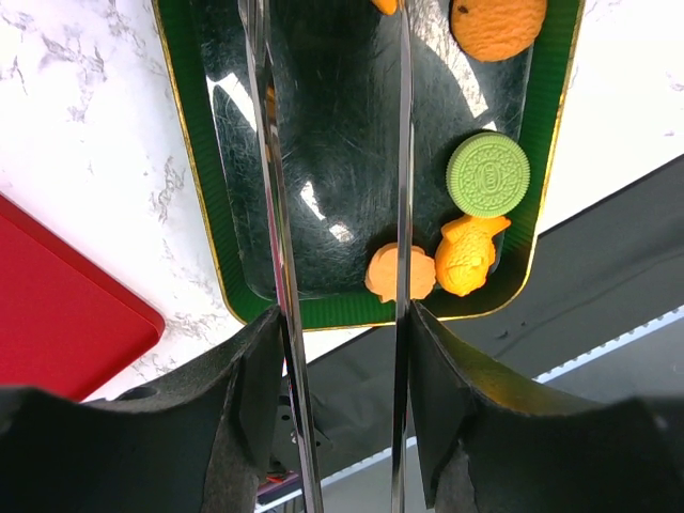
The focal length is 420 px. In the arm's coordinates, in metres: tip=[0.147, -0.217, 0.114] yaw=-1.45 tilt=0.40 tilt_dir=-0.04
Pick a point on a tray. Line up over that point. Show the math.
Tray: pixel (353, 161)
Going straight down, the gripper lands at: (333, 205)
Gap right in the picture ≈ 0.012 m
Gap up in the picture ≈ 0.025 m
Picture right, in the arm's axes = (cos(yaw), sin(yaw)) = (cos(-1.45), sin(-1.45)) = (0.121, -0.993)
Picture up, in the arm's axes = (-sin(yaw), cos(yaw)) = (0.993, 0.121)
Move = gap right × picture right + gap up × picture up = 0.012 × (0.121, -0.993) + 0.025 × (0.993, 0.121) = (0.026, -0.009) m
Target = tip + move = (0.147, -0.217) + (0.026, -0.009) = (0.173, -0.226) m
Length of the move = √(0.026² + (-0.009)²) = 0.028 m
Lined up before the move (within 0.02 m)? 0.028 ≥ 0.02, so no
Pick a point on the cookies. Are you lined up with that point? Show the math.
Cookies: pixel (488, 173)
Going straight down, the gripper lands at: (333, 205)
Gap right in the picture ≈ 0.083 m
Gap up in the picture ≈ 0.021 m
Picture right, in the arm's axes = (cos(yaw), sin(yaw)) = (cos(-1.45), sin(-1.45)) = (0.121, -0.993)
Picture up, in the arm's axes = (-sin(yaw), cos(yaw)) = (0.993, 0.121)
Move = gap right × picture right + gap up × picture up = 0.083 × (0.121, -0.993) + 0.021 × (0.993, 0.121) = (0.031, -0.080) m
Target = tip + move = (0.147, -0.217) + (0.031, -0.080) = (0.178, -0.297) m
Length of the move = √(0.031² + (-0.080)²) = 0.086 m
Lined up (within 0.02 m)? 0.086 ≥ 0.02, so no
